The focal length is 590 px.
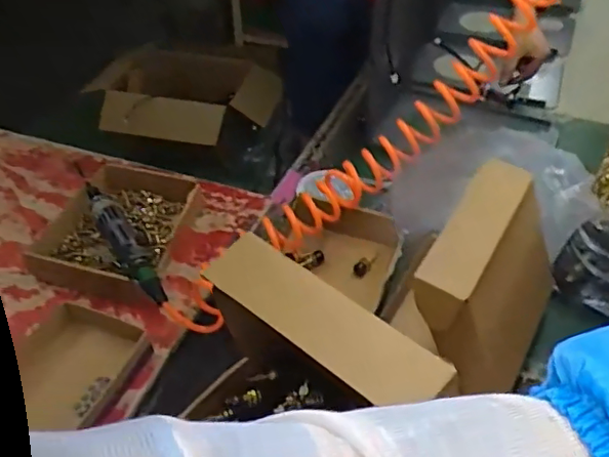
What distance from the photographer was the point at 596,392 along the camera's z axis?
197mm

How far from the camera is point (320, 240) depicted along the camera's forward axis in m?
0.868

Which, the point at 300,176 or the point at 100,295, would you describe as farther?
the point at 300,176

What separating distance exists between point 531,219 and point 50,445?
599mm

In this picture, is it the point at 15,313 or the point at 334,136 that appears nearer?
the point at 15,313

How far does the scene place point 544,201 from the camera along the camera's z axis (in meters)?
0.710

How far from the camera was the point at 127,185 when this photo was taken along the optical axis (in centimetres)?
93.1

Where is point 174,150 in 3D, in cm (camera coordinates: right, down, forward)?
(-45.7, -27.6, 209.0)

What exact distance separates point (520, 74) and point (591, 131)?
18.1 centimetres

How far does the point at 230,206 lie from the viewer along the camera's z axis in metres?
0.945

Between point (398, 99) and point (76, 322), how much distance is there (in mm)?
741

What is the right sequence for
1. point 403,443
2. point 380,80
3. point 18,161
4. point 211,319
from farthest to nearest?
point 380,80 > point 18,161 > point 211,319 > point 403,443

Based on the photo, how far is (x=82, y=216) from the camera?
89.6 centimetres

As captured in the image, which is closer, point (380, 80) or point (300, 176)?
point (300, 176)

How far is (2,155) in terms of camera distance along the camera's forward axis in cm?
99.1

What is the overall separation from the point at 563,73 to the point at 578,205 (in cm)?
69.6

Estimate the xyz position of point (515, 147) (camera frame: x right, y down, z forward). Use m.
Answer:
(0.288, -0.111, 0.811)

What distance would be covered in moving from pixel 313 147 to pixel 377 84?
0.283 meters

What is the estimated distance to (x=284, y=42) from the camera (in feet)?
6.548

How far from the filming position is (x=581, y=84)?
133.0 centimetres

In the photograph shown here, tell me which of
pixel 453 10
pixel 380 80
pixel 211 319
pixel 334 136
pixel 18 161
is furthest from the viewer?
pixel 453 10

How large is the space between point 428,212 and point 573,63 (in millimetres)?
710

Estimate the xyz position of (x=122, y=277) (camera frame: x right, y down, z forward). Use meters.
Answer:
(-0.233, 0.062, 0.762)
